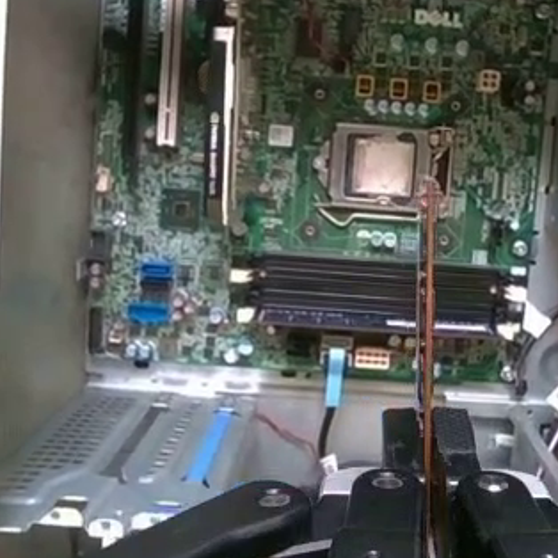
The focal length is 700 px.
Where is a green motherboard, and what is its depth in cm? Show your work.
Location: (384, 82)
Opposite edges: (97, 132), (538, 163)
Apparent size = sqrt((538 - 97)**2 + (163 - 132)**2) = 442 px
Actual size ~ 24.3 cm
Distance from the camera = focal length * actual size / apparent size = 700 * 24.3 / 442 = 38.5 cm
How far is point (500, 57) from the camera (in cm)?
38.7
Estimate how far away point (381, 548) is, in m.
0.093
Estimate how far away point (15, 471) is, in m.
0.293
